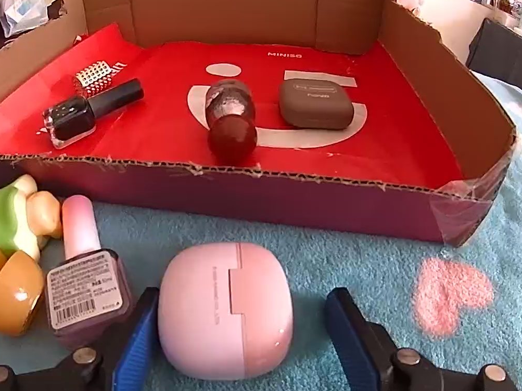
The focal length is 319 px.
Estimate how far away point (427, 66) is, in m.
0.16
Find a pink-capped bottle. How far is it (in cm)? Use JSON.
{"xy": [83, 272], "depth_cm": 10.8}
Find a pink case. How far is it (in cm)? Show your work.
Pixel: (226, 314)
Opposite edges: (158, 311), (293, 311)
Apparent span = 293 - 158 = 135 px
Real span ≈ 4.2 cm
Depth = focal length × real span / apparent span = 319 × 4.2 / 135 = 9.9 cm
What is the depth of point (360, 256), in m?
0.13
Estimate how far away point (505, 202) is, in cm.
15.6
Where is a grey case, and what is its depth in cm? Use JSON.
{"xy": [315, 105], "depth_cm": 18.8}
